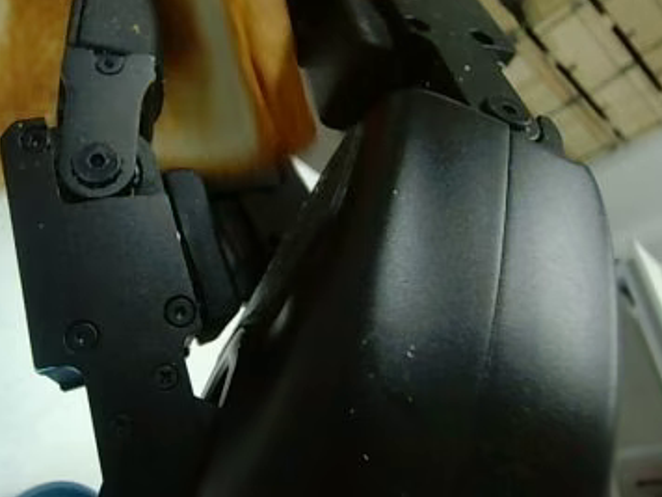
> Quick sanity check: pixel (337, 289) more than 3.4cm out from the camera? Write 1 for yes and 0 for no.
1
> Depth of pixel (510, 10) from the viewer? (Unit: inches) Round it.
Estimated at 148in.
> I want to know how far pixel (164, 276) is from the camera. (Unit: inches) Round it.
The depth is 3in.
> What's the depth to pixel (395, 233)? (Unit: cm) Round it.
Maybe 7cm.
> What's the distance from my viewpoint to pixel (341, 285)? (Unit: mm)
The depth is 63mm.
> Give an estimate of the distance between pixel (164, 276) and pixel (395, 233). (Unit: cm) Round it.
I get 3cm.
